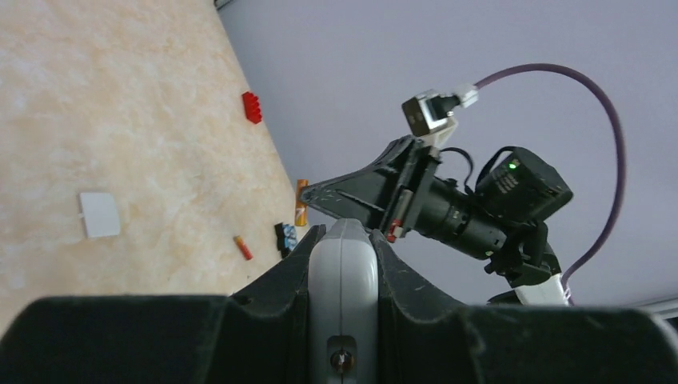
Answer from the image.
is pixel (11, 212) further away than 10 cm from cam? Yep
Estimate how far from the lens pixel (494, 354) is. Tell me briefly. Looks like 3.4 cm.
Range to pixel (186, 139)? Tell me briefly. 53.7 cm, roughly.
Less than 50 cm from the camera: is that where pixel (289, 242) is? Nope
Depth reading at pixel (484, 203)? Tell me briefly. About 32.7 cm from the camera.
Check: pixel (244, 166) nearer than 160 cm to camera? Yep
